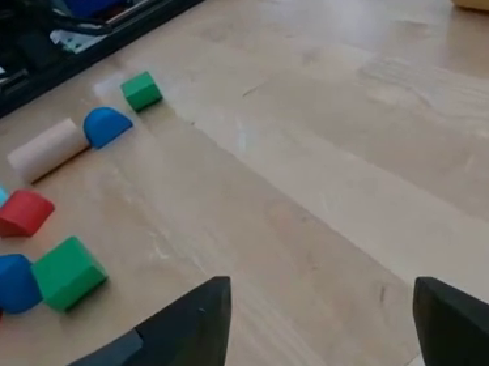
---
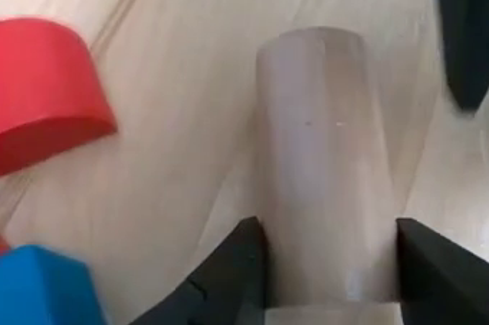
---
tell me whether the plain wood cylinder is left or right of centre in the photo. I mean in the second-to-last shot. left
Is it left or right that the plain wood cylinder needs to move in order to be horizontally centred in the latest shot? left
